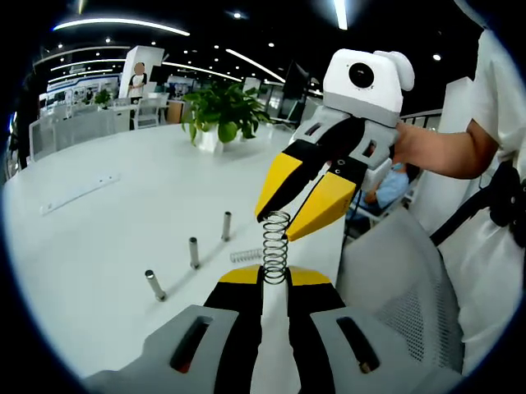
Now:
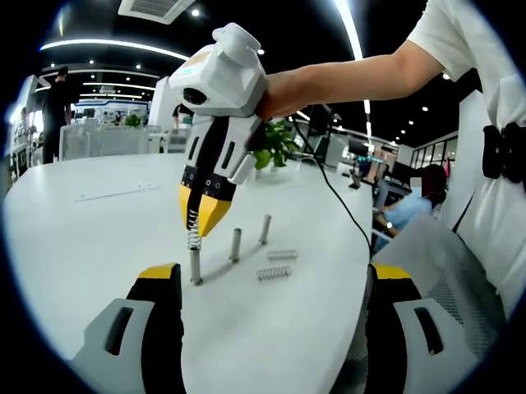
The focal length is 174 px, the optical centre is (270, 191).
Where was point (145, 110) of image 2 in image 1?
[116, 82]
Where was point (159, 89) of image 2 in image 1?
[130, 59]
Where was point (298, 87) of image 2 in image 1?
moved
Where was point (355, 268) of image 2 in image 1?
[325, 263]
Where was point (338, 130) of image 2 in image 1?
[314, 93]
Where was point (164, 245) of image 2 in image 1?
[127, 255]
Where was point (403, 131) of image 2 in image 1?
hidden
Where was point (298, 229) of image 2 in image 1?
hidden
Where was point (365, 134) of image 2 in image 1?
hidden
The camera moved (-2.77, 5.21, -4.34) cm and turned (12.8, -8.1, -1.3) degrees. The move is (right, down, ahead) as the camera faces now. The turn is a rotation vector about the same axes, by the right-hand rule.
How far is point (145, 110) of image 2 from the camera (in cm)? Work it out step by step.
Same point in image 1: (116, 82)
Lens distortion: too large to triangulate
Depth ≈ 426.4 cm
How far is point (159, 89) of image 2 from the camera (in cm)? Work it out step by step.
Same point in image 1: (130, 59)
Lens distortion: too large to triangulate
Depth ≈ 382.3 cm
